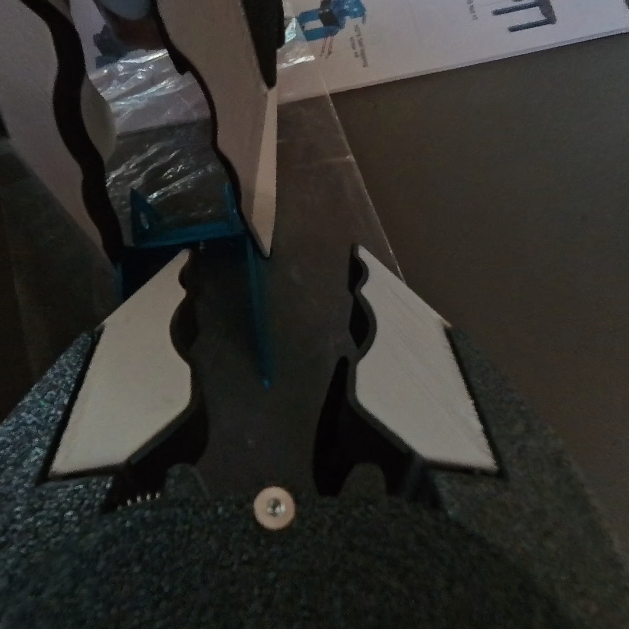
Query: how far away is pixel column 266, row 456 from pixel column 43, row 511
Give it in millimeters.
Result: 105 millimeters.
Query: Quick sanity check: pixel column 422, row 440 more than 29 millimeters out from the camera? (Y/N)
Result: Y.
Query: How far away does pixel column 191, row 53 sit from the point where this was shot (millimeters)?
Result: 95 millimeters.
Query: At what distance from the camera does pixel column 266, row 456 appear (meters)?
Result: 0.152 meters.
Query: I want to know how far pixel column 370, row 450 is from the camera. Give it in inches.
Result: 2.9 inches.
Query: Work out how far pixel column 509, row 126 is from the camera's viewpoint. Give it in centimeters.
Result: 17.1 centimeters.
